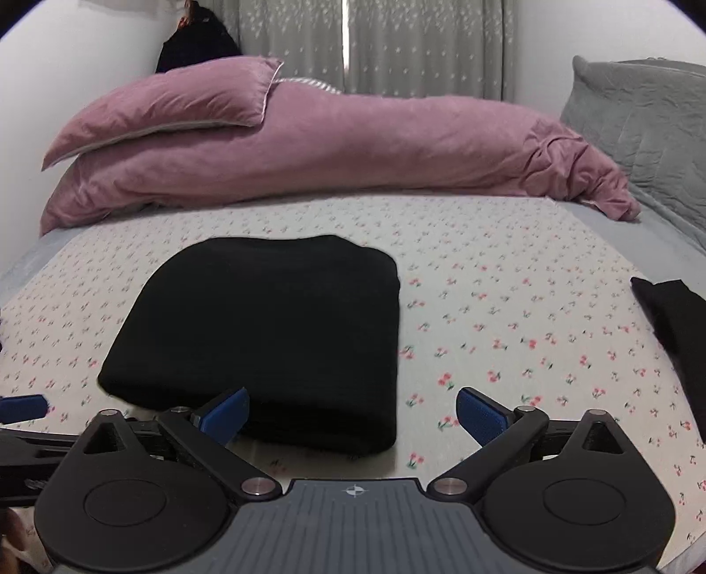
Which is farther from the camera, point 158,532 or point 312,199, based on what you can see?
point 312,199

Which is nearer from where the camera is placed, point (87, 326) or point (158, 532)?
point (158, 532)

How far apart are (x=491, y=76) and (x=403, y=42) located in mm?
651

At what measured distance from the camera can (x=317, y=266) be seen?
1.053 feet

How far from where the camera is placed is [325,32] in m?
1.63

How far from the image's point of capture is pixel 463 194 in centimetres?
66.8

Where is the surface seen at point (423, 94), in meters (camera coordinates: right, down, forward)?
(0.476, -1.485, 1.875)

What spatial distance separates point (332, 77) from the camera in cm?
183.3

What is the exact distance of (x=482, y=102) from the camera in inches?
26.28

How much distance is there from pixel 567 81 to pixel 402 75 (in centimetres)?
109.1

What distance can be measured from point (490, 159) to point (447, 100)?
0.607 ft

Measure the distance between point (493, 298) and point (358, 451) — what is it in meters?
0.25

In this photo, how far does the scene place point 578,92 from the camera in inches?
39.96

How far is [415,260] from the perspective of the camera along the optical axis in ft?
1.40

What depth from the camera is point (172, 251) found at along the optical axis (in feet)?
1.54

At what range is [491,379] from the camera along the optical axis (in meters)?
0.27

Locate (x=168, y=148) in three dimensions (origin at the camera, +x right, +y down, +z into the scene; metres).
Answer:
(-0.394, -0.349, 0.563)

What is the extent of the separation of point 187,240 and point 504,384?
50.3cm

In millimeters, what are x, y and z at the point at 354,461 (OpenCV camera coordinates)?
(1, 102, 212)

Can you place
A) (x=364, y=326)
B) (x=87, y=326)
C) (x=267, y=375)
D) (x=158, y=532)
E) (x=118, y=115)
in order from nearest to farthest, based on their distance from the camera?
(x=158, y=532), (x=267, y=375), (x=364, y=326), (x=87, y=326), (x=118, y=115)

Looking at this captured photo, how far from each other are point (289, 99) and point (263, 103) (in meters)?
0.08

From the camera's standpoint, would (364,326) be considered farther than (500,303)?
No

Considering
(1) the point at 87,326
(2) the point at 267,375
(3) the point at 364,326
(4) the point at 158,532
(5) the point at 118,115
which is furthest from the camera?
(5) the point at 118,115
